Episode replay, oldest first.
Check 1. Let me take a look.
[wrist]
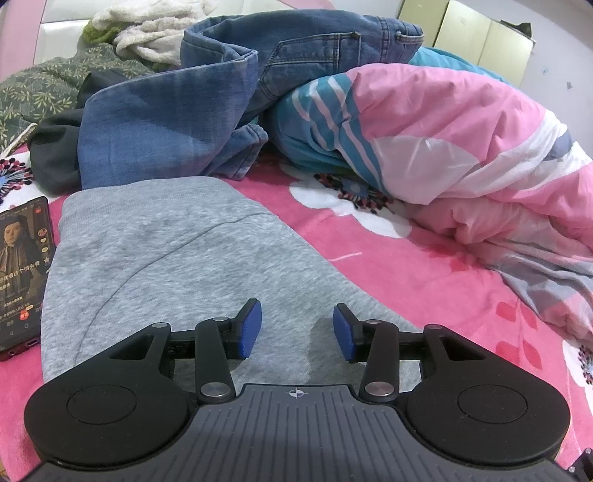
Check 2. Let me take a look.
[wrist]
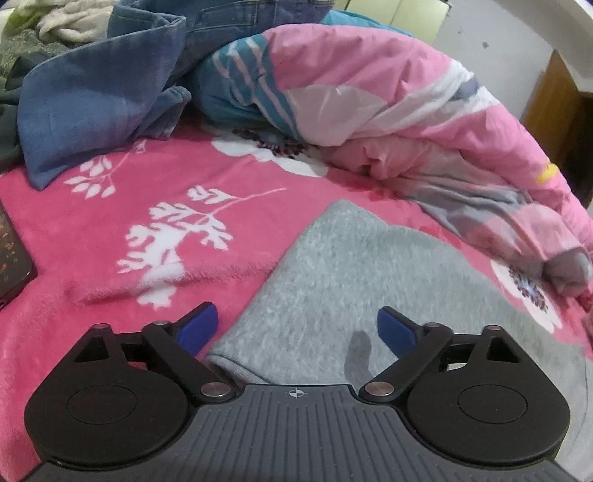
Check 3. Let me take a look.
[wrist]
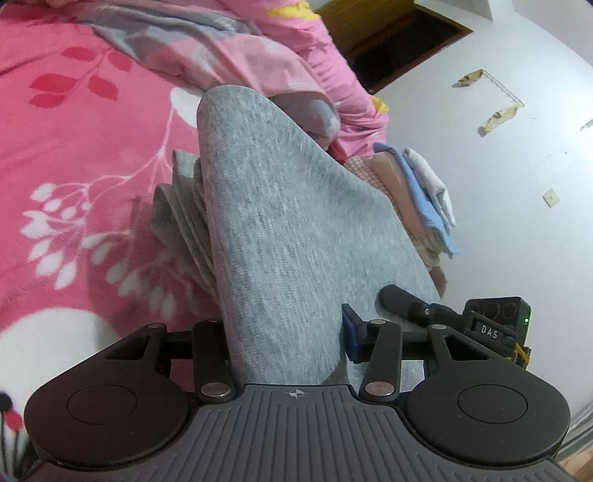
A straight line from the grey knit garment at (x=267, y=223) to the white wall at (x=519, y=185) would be 1.663 m long.
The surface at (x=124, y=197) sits 0.182 m from the camera.
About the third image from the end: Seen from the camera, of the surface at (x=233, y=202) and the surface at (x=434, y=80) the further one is the surface at (x=434, y=80).
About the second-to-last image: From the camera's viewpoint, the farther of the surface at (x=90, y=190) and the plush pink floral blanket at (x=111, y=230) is the surface at (x=90, y=190).
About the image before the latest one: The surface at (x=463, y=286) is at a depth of 0.225 m.
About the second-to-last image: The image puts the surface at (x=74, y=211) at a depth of 0.162 m.
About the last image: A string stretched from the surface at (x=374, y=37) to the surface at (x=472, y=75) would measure 1.184 m.
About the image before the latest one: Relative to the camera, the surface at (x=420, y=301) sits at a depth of 0.196 m.
